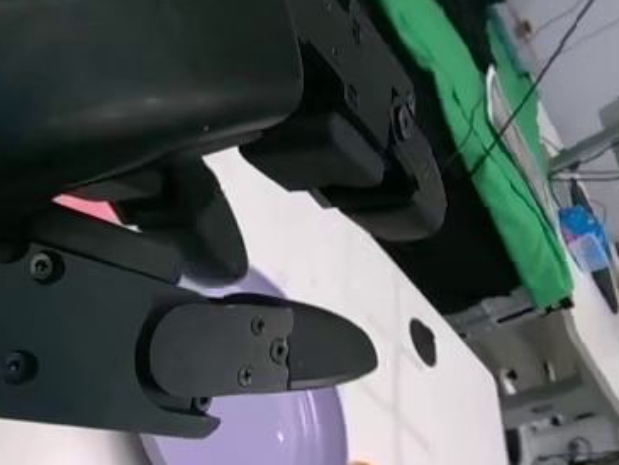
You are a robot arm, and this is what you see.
Depth to point (61, 257), please.
[A] 0.094m [B] 0.054m
[A] 0.094m
Depth to point (58, 336), please.
[A] 0.353m [B] 0.693m [C] 0.179m [D] 0.091m
[D] 0.091m
Depth to point (19, 48), please.
[A] 0.038m [B] 0.023m [C] 0.063m
[C] 0.063m
Depth to point (401, 41), please.
[A] 0.907m [B] 0.536m
[A] 0.907m
Depth to point (470, 408), please.
[A] 0.802m [B] 0.409m
[A] 0.802m
Depth to point (440, 309), please.
[A] 1.199m [B] 0.812m
[A] 1.199m
quick q: point (46, 141) under 0.1m from the cam?
[A] Yes [B] No
[A] Yes
